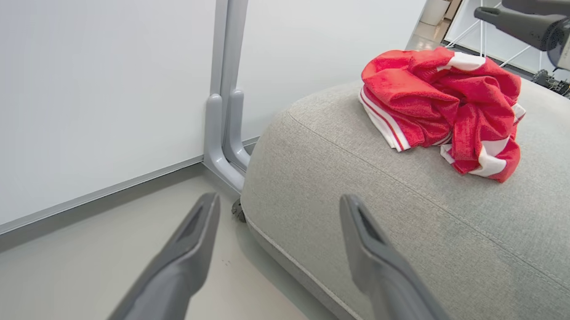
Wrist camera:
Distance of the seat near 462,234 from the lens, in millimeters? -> 337 mm
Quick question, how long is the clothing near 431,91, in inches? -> 7.8 in
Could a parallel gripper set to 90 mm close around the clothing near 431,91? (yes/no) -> no
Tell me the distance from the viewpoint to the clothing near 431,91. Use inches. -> 14.2 in
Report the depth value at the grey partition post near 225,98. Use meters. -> 0.714 m
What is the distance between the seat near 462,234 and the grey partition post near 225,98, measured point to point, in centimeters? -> 56.5 cm
